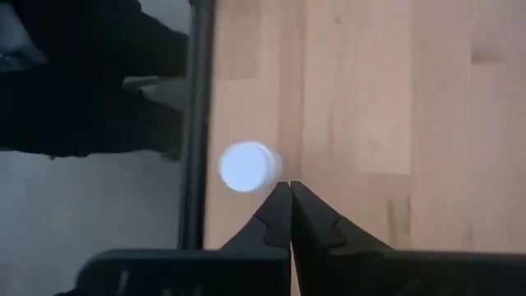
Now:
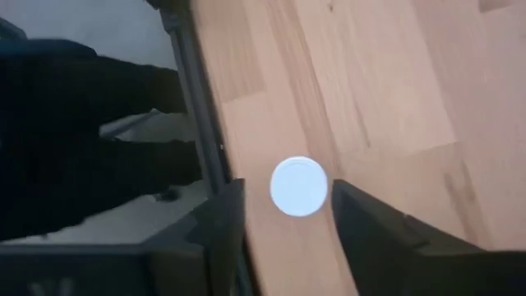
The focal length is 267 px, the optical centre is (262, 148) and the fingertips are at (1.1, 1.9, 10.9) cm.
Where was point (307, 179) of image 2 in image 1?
[255, 161]
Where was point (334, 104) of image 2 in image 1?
[312, 109]
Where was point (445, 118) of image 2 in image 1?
[406, 151]
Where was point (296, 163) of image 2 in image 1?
[255, 146]
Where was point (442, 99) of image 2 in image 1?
[410, 132]
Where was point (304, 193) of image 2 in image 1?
[245, 173]
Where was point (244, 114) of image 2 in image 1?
[232, 94]
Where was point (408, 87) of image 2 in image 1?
[382, 112]
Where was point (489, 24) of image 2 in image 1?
[475, 78]
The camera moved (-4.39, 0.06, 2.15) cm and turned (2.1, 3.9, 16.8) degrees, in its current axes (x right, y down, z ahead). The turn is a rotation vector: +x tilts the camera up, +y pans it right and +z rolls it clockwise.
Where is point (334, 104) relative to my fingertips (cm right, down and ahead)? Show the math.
Match in image 1: (312, 109)
Lens distortion: small
With the camera's turn undone = (312, 109) rotated by (-2.1, -3.9, -16.8) degrees = (282, 109)
Shift in x = 282 − 334 = -52 px
Pixels from centre = 282 − 262 = 20 px
Depth = (focal length × move right − pixels from centre × move ahead) ÷ shift = (267 × (-4.39) − 20 × 2.15) ÷ (-52) = (-1172.13 − 43) ÷ (-52) = -1215.13 ÷ (-52) = 23.4 cm
Right of the camera = (x − centre x) × depth ÷ focal length = (334 − 262) × 23.4 ÷ 267 = 6.3 cm
Down from the camera = (y − centre y) × depth ÷ focal length = (104 − 148) × 23.4 ÷ 267 = -3.9 cm
Offset = (right, down, depth) − fingertips = (6.3, -3.9, 23.4) − (1.1, 1.9, 10.9) = (5.2, -5.8, 12.5) cm
Would the fingertips close on that exact spot? no
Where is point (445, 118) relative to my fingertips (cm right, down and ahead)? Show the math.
Match in image 1: (406, 151)
Lens distortion: small
With the camera's turn undone = (406, 151) rotated by (-2.1, -3.9, -16.8) degrees = (380, 123)
Shift in x = 380 − 445 = -65 px
Pixels from centre = 380 − 262 = 118 px
Depth = (focal length × move right − pixels from centre × move ahead) ÷ shift = (267 × (-4.39) − 118 × 2.15) ÷ (-65) = (-1172.13 − 253.7) ÷ (-65) = -1425.83 ÷ (-65) = 21.9 cm
Right of the camera ≈ 15.2 cm
Down from the camera ≈ -2.4 cm
Offset = (right, down, depth) − fingertips = (15.2, -2.4, 21.9) − (1.1, 1.9, 10.9) = (14.1, -4.3, 11.0) cm
Would the fingertips close on that exact spot? no
